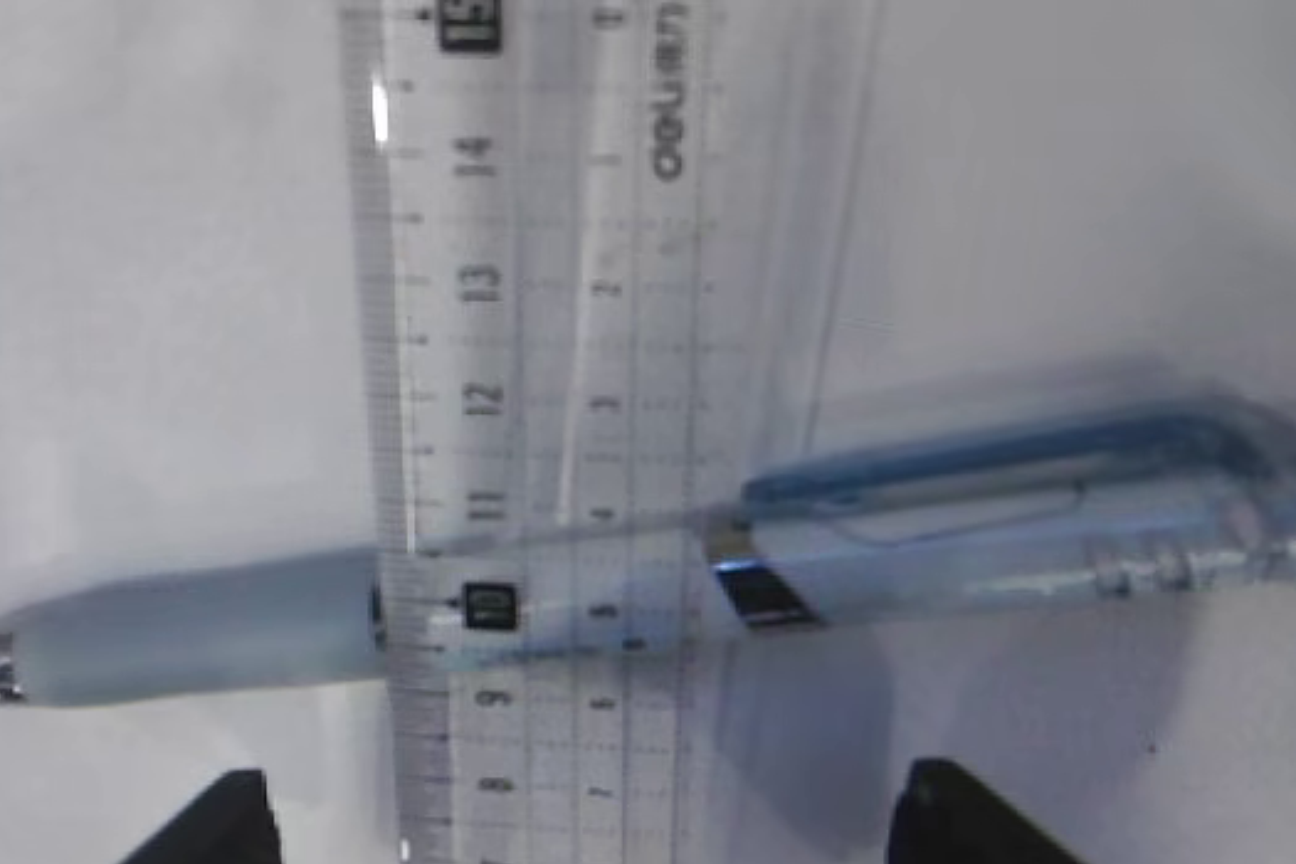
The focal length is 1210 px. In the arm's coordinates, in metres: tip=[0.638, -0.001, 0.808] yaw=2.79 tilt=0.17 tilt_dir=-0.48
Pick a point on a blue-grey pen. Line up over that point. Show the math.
Blue-grey pen: at (1178, 494)
Going straight down, the gripper lands at: (582, 772)
Gap right in the image ≈ 0.052 m
Gap up in the image ≈ 0.034 m
Image right, in the arm's axes = (cos(yaw), sin(yaw)) = (cos(2.79), sin(2.79)) = (-0.939, 0.344)
Image up, in the arm's axes = (-sin(yaw), cos(yaw)) = (-0.344, -0.939)
Move = gap right * image right + gap up * image up = 0.052 * (-0.939, 0.344) + 0.034 * (-0.344, -0.939) = (-0.061, -0.014) m
Target = tip + move = (0.638, -0.001) + (-0.061, -0.014) = (0.577, -0.015) m
Distance to move = sqrt((-0.061)^2 + (-0.014)^2) = 0.063 m
Lined up to begin with (within 0.02 m)? 0.063 >= 0.02, so no
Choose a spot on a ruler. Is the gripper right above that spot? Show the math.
Ruler: at (564, 371)
Going straight down, the gripper lands at: (582, 772)
Gap right in the image ≈ -0.003 m
Gap up in the image ≈ 0.042 m
Image right, in the arm's axes = (cos(yaw), sin(yaw)) = (cos(2.79), sin(2.79)) = (-0.939, 0.344)
Image up, in the arm's axes = (-sin(yaw), cos(yaw)) = (-0.344, -0.939)
Move = gap right * image right + gap up * image up = -0.003 * (-0.939, 0.344) + 0.042 * (-0.344, -0.939) = (-0.012, -0.040) m
Target = tip + move = (0.638, -0.001) + (-0.012, -0.040) = (0.626, -0.041) m
Distance to move = sqrt((-0.012)^2 + (-0.040)^2) = 0.042 m
Lined up (within 0.02 m)? 0.042 >= 0.02, so no
